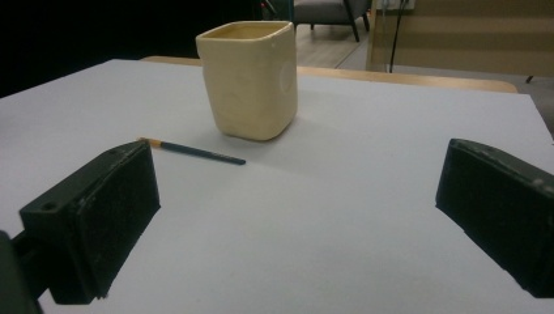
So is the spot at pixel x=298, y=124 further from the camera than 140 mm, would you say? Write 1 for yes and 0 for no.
1

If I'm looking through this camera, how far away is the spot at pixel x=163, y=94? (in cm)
around 46.2 cm

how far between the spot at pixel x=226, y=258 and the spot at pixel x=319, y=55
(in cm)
around 296.0 cm

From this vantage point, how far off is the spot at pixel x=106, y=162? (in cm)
around 7.3 cm

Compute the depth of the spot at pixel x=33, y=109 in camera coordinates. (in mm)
around 460 mm

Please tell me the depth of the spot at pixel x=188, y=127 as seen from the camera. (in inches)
around 14.2 in

